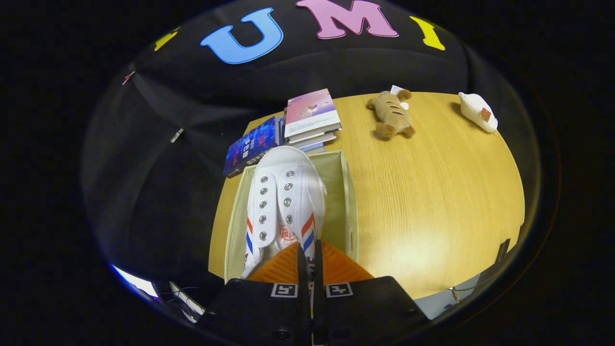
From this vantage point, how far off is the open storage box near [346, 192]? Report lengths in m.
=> Close to 0.189 meters.
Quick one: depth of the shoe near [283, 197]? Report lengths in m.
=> The depth is 0.151 meters.
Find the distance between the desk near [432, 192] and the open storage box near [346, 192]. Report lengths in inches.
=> They're about 10.4 inches apart.
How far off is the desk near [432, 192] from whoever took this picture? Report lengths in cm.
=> Somewhere near 29.1 centimeters.
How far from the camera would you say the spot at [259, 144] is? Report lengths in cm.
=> About 48.4 centimeters.
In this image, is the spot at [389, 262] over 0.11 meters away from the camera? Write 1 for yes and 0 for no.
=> 1
